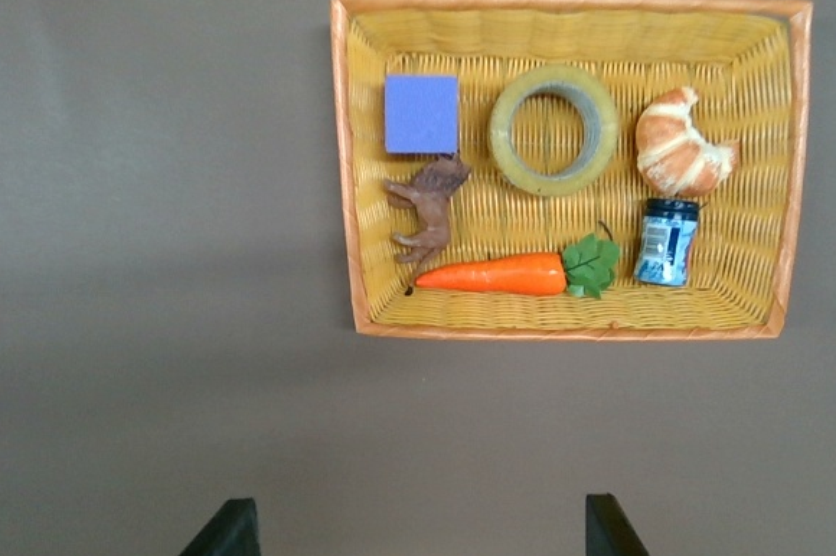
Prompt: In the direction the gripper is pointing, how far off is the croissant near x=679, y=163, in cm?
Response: 33.6 cm

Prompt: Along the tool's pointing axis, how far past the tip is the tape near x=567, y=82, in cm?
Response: 32.8 cm

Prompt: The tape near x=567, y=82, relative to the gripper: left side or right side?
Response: Right

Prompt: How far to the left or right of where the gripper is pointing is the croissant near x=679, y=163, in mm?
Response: Right by 205 mm

